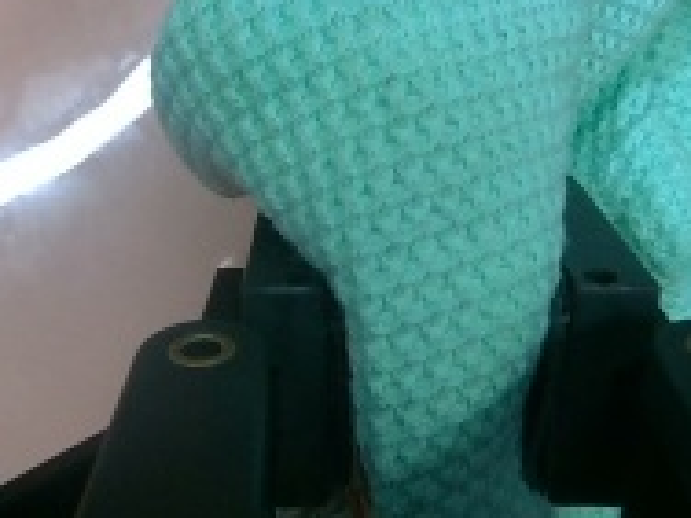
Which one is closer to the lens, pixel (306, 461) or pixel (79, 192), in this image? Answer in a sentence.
Of pixel (306, 461) and pixel (79, 192), the lower depth value goes to pixel (306, 461).
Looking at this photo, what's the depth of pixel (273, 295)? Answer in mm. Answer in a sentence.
The range from the camera to pixel (273, 295) is 83mm.
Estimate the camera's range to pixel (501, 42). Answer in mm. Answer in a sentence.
In this image, the depth of pixel (501, 42) is roughly 82mm.
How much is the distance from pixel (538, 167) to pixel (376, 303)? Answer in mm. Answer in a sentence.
Measured in 3D, the distance from pixel (538, 167) to pixel (376, 303) is 22mm.
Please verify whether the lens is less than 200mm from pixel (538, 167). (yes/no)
Yes
